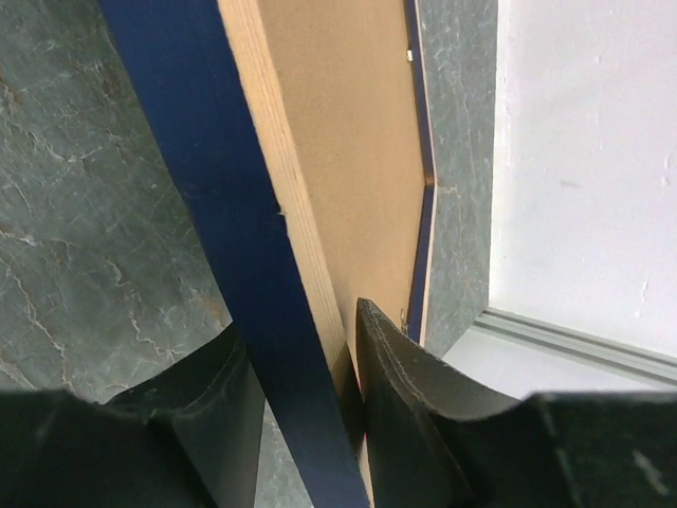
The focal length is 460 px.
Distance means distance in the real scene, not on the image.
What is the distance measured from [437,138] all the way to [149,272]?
12.40 inches

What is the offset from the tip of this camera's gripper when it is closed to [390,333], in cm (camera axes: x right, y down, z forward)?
(2.1, 0.1, -4.0)

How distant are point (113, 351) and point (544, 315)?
1.913ft

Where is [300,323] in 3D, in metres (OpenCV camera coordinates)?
(-0.008, 0.014, 0.095)

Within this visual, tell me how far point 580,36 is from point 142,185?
483 mm

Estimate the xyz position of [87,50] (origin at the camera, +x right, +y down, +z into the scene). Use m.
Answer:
(-0.110, -0.089, 0.193)

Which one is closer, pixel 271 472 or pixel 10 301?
pixel 10 301

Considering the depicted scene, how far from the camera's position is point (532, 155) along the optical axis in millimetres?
569

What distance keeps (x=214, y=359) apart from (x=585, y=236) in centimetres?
58.1

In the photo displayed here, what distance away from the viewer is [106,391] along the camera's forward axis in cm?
23.0

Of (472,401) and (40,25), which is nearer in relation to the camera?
(472,401)

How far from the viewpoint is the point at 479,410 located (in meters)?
0.066

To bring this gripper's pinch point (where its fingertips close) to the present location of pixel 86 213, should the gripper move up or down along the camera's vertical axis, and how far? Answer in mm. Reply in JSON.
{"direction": "up", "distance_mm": 37}

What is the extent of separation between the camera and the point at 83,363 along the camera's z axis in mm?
218

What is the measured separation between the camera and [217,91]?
0.073 meters

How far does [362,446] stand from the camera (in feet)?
0.394

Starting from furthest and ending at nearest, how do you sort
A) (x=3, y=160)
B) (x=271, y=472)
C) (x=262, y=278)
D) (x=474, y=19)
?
(x=474, y=19) > (x=271, y=472) > (x=3, y=160) > (x=262, y=278)

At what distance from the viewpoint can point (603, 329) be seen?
606 millimetres

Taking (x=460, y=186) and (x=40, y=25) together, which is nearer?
(x=40, y=25)

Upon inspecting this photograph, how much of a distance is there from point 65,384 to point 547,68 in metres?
0.550

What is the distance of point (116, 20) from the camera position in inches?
2.69

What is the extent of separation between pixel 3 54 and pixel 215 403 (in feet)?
0.589

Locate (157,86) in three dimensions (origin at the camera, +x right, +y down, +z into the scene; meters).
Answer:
(-0.030, -0.027, 0.073)

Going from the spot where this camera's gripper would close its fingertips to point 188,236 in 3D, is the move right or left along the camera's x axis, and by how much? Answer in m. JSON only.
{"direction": "left", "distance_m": 0.075}

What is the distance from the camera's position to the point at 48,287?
199mm

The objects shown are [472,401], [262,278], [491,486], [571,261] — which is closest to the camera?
[491,486]

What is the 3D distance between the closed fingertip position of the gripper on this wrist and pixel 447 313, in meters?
0.435
